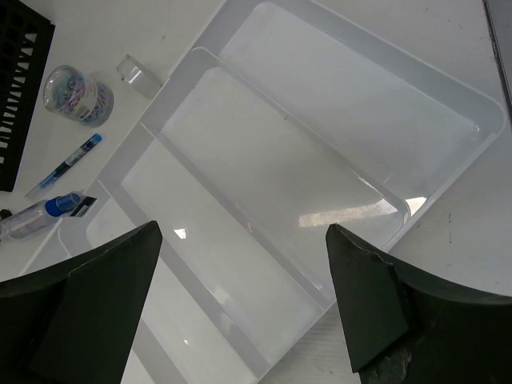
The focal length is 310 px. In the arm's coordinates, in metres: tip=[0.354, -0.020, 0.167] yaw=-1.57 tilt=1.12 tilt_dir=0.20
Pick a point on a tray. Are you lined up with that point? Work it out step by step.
Tray: at (320, 120)
Where the gripper would land, going straight down: (308, 244)
Offset right in the picture ≈ 0.015 m
Offset up in the picture ≈ 0.116 m
Picture right, in the arm's axes = (cos(yaw), sin(yaw)) = (cos(-1.57), sin(-1.57)) = (0.001, -1.000)
Picture up, in the arm's axes = (-sin(yaw), cos(yaw)) = (1.000, 0.001)
Move = offset right · picture right + offset up · picture up = 0.015 · (0.001, -1.000) + 0.116 · (1.000, 0.001) = (0.116, -0.015) m
New position = tip + move = (0.354, -0.020) + (0.116, -0.015) = (0.470, -0.035) m
Length of the move = √(0.116² + (-0.015)²) = 0.117 m
Lined up (within 0.02 m)? 0.117 ≥ 0.02, so no
